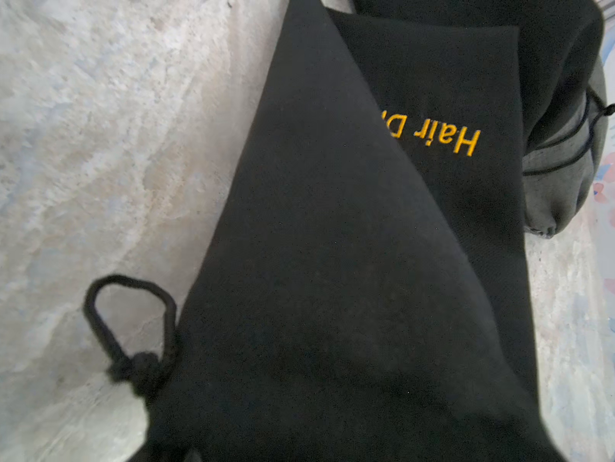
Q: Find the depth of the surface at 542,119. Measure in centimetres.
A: 18.0 centimetres
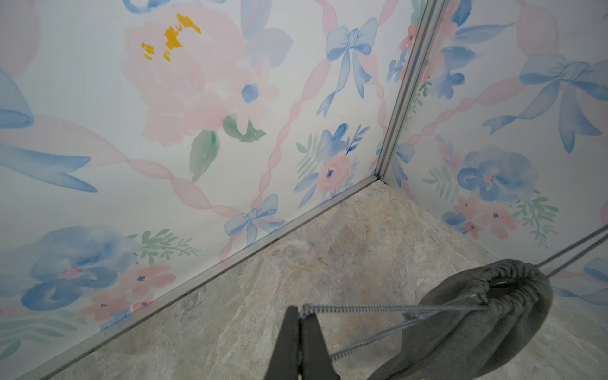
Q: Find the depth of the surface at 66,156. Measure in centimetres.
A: 25.6 centimetres
